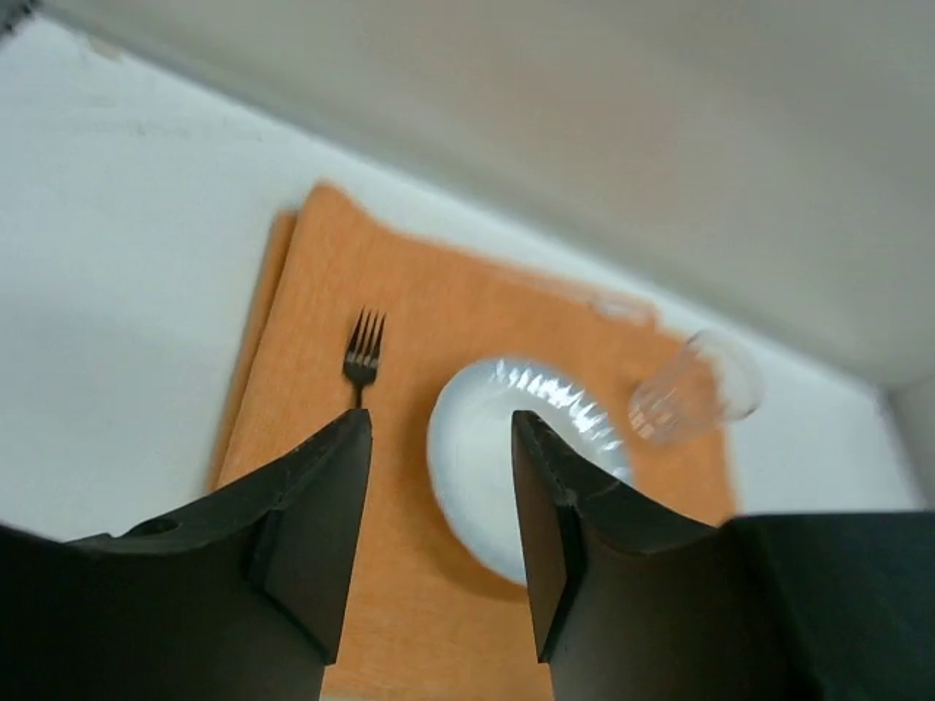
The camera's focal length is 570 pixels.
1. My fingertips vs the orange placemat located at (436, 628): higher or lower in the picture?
higher
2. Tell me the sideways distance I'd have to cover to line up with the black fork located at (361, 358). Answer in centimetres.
7.7 cm left
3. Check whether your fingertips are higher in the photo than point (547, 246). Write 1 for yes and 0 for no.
0
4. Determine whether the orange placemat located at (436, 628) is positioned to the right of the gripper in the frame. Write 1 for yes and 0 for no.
0
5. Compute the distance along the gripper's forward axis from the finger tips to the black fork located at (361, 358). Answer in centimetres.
19.4 cm
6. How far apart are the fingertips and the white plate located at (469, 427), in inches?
11.3 in
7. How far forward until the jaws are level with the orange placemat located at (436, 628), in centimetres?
1.4 cm
